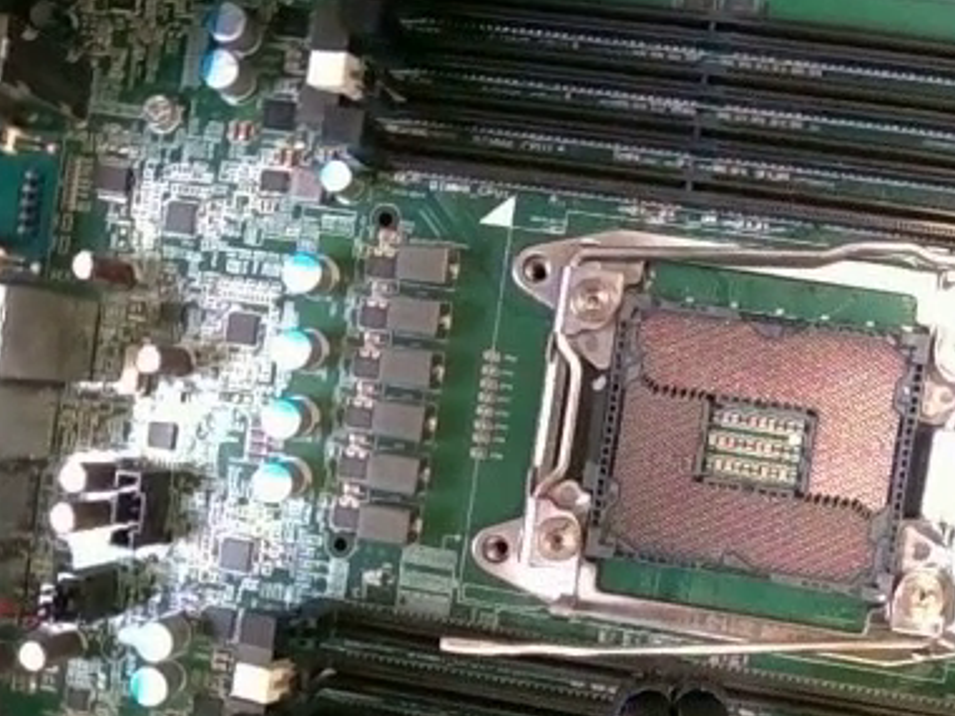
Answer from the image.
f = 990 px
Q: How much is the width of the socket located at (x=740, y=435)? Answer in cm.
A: 5.7 centimeters
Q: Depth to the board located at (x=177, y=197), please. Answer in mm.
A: 204 millimeters
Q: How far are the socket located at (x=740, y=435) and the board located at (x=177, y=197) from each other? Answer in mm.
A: 125 millimeters
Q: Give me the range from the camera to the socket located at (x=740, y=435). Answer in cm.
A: 19.3 centimeters
